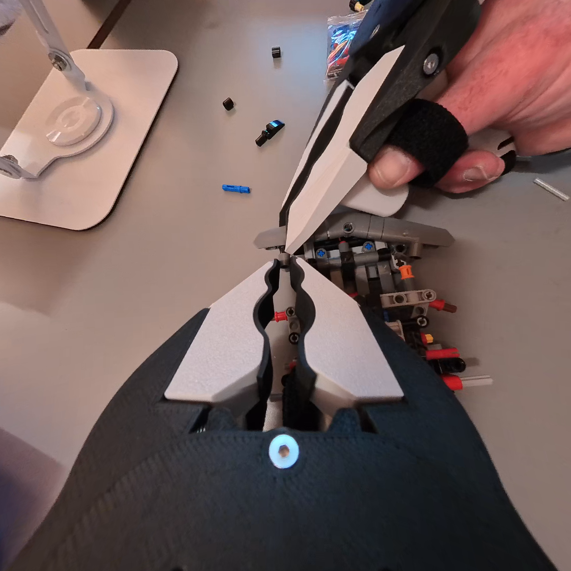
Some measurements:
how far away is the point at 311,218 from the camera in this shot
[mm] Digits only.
129
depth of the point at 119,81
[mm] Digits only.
266
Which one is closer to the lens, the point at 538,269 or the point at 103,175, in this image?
point at 538,269
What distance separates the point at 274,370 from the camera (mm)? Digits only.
166
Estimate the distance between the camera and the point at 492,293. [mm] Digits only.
159
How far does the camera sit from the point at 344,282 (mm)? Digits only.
157
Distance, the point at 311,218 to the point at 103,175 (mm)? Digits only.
227
